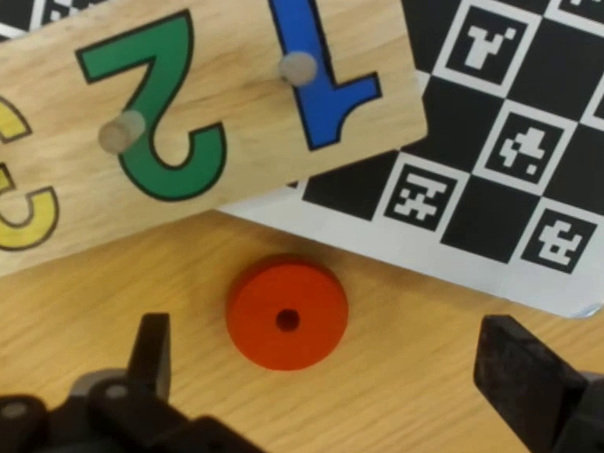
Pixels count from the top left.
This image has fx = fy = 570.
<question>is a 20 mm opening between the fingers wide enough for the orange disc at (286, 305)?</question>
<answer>No.</answer>
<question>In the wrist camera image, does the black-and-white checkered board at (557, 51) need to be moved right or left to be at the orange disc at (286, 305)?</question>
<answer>Left.</answer>
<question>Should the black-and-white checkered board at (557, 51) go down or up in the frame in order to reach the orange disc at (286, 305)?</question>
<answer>Down.</answer>
